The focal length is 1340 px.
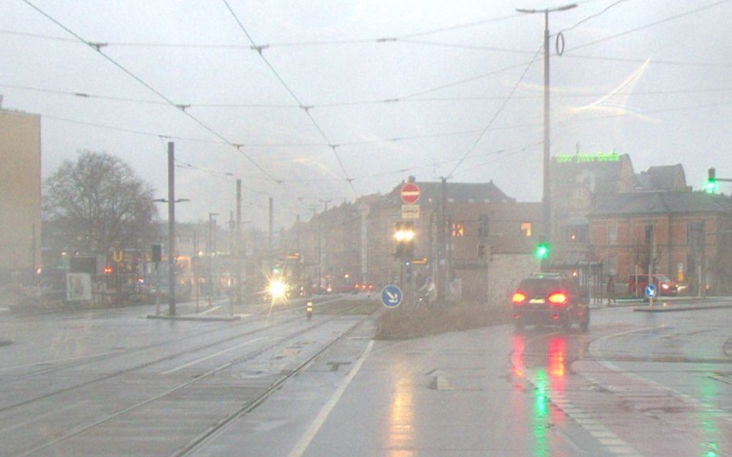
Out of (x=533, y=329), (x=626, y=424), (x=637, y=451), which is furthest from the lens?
(x=533, y=329)

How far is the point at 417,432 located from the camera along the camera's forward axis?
3676 cm

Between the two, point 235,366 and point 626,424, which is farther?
point 235,366

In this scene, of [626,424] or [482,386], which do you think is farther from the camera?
[482,386]

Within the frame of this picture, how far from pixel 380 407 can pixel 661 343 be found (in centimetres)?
2919

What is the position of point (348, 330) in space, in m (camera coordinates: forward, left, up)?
(37.04, 0.47, -2.68)

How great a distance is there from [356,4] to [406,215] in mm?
6287

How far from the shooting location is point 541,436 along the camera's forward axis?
1429 inches

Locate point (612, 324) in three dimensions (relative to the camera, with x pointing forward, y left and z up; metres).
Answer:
(63.15, -11.77, -4.37)

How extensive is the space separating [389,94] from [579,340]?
31.9ft

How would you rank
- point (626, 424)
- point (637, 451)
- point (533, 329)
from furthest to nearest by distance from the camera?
point (533, 329) > point (626, 424) > point (637, 451)

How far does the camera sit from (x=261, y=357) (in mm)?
36897

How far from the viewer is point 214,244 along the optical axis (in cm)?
6946

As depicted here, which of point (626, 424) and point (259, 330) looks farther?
point (259, 330)

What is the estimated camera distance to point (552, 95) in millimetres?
40885

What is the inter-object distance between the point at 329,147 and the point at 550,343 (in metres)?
9.21

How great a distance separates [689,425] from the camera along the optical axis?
1487 centimetres

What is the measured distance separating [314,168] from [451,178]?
379 cm

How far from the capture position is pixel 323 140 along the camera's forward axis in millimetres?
41451

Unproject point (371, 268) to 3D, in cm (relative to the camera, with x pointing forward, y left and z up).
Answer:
(3712, -17, -108)

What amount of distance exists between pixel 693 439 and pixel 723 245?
5086cm

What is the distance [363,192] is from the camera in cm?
4146

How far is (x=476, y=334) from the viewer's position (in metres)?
36.9
